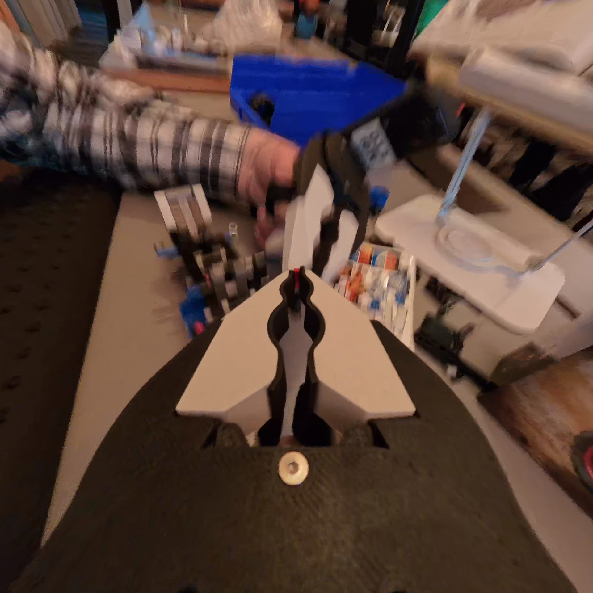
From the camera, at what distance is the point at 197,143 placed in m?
0.275

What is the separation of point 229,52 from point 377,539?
102.0 centimetres

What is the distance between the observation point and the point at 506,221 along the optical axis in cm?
41.3

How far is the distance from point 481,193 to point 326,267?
468 mm

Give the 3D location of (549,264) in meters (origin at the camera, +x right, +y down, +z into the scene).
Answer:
(0.353, -0.045, 0.347)

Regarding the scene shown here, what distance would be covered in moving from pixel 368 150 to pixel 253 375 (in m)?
0.229

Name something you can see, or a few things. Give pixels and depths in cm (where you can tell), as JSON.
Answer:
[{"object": "red pin", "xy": [297, 280]}, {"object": "instruction booklet", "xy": [375, 282], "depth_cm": 28.9}, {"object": "partly built model", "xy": [212, 276], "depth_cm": 17.0}]

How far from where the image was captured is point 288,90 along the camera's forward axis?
1.674ft

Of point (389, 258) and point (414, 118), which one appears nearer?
point (414, 118)

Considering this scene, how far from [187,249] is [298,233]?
93mm

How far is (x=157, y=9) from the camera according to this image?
1.122 m

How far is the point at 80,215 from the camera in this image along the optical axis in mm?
270

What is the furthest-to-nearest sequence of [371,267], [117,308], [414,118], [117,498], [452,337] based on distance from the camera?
[371,267], [452,337], [117,308], [414,118], [117,498]

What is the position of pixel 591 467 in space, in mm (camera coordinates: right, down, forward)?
(191, 111, 161)

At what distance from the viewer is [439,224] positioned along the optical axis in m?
0.378

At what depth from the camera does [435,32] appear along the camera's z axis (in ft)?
0.897

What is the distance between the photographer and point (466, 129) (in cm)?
224.9

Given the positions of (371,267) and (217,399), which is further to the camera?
(371,267)
